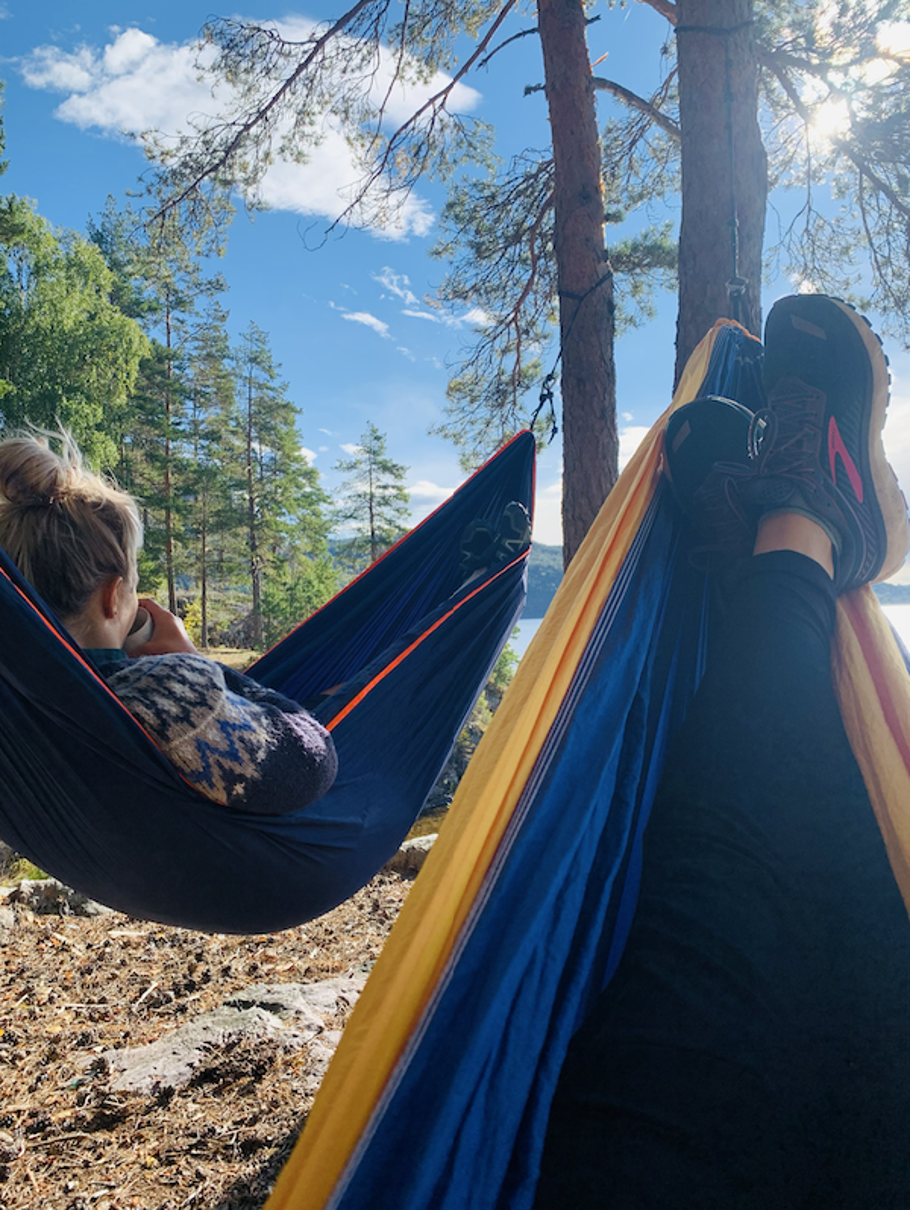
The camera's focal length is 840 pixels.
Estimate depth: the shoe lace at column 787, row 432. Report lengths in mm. 808
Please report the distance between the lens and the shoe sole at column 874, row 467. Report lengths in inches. 31.9
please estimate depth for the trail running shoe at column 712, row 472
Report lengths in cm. 79.8
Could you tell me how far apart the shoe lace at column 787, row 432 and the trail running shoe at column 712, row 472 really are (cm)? 8.6
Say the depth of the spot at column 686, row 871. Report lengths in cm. 56.3
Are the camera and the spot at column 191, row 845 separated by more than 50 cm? Yep.
